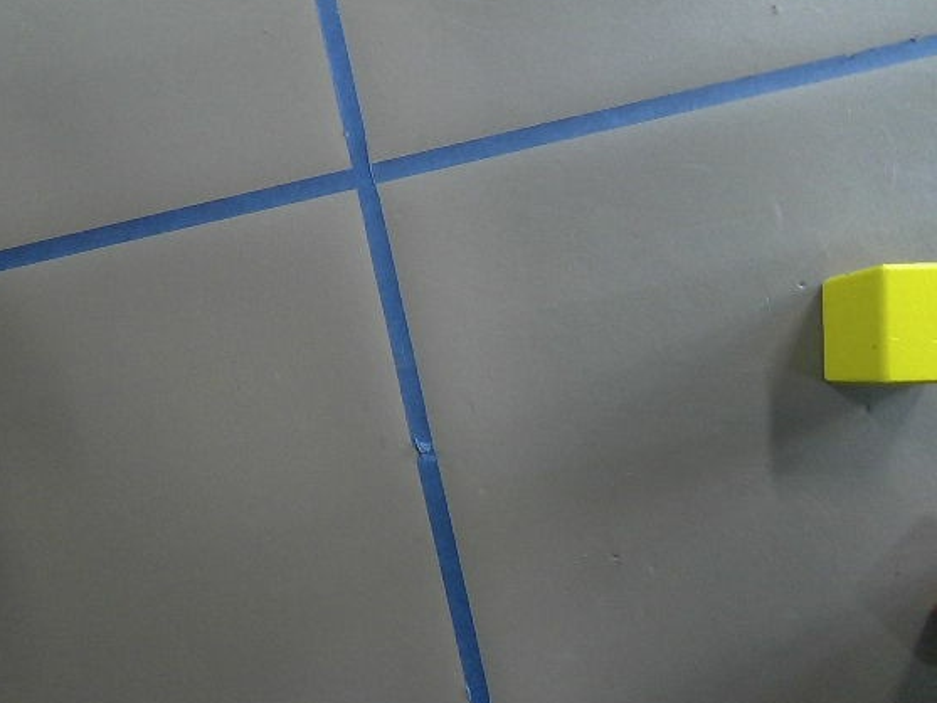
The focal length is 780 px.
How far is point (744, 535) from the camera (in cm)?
36.5
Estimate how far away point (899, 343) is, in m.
0.315
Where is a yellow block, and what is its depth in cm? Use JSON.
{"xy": [880, 322], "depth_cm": 31.8}
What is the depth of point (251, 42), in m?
0.372
